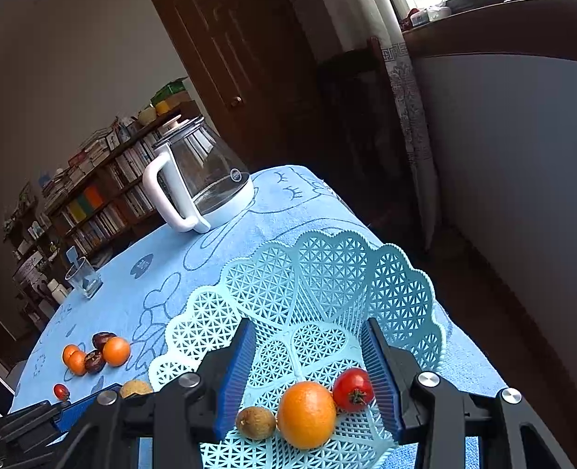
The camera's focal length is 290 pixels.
For my depth test, please say which of the brown fruit at (256, 423) and the basket at (333, 275) is the farther object. the basket
Give the depth of the tomato at (352, 389) relative to the camera. 14.8 centimetres
Which is the more faraway one, the spot at (333, 139) or the spot at (437, 407)? the spot at (333, 139)
